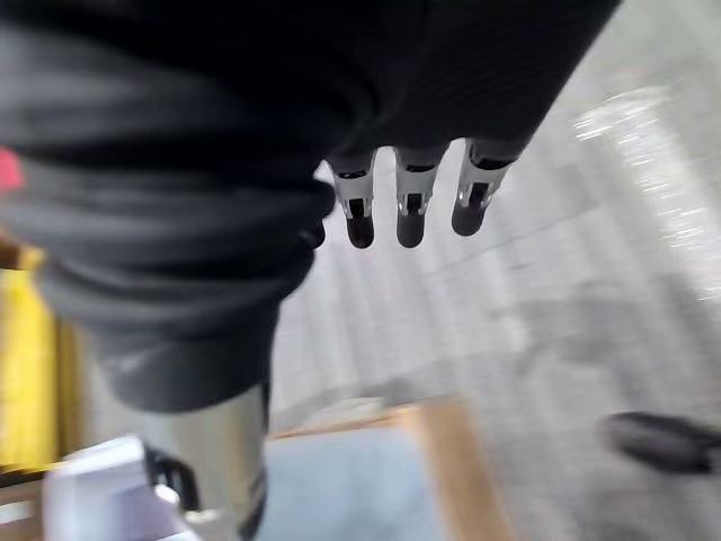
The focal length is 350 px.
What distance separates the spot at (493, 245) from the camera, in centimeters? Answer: I'd say 65.3 centimeters.
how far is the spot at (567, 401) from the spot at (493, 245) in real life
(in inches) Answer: 11.2 inches or so.
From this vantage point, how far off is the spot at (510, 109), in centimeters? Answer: The spot at (510, 109) sits about 9.4 centimeters away.
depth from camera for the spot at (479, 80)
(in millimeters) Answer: I'd say 79 millimeters.
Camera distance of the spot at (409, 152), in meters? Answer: Depth: 0.124 meters.
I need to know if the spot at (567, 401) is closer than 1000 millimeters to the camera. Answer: yes
